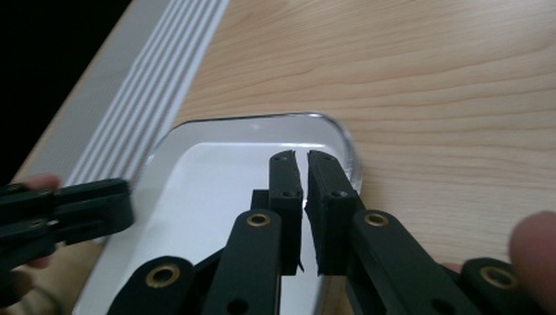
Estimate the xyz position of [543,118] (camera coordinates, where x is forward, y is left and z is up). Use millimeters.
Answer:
(121, -113, 16)

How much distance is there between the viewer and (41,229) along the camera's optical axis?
0.492 feet

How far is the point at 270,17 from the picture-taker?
0.27 meters

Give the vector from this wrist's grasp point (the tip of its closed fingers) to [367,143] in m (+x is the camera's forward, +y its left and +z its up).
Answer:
(0.045, -0.041, 0.014)

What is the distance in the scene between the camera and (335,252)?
7.3 cm

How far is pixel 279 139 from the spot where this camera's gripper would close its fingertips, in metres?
0.07

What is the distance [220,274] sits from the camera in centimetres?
5.3

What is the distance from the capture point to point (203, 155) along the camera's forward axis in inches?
8.43

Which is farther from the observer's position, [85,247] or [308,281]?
[85,247]

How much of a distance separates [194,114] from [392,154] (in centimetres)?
17.8

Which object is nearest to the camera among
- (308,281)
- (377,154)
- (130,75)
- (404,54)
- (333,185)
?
(333,185)

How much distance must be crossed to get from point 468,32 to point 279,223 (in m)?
0.16

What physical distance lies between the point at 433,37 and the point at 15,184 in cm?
27.8

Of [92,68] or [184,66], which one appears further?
[92,68]

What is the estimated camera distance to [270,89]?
0.22 m

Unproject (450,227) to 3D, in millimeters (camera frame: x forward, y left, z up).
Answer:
(119, -73, -30)

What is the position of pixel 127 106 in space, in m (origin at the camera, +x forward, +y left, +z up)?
(0.339, 0.179, 0.060)

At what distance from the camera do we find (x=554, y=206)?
0.348 feet

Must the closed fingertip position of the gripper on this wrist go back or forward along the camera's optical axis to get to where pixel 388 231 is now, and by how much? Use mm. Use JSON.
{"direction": "back", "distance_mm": 46}

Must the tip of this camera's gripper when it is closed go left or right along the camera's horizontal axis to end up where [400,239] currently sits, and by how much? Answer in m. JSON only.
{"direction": "right", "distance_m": 0.019}

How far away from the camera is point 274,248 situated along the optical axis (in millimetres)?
59

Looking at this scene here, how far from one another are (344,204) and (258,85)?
0.17m

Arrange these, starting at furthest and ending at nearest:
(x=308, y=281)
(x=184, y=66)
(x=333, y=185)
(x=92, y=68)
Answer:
(x=92, y=68), (x=184, y=66), (x=308, y=281), (x=333, y=185)

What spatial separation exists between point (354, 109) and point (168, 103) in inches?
7.93

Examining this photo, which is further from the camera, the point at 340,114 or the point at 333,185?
the point at 340,114

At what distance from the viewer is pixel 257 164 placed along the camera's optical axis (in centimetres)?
18.6

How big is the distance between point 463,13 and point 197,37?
0.882 feet
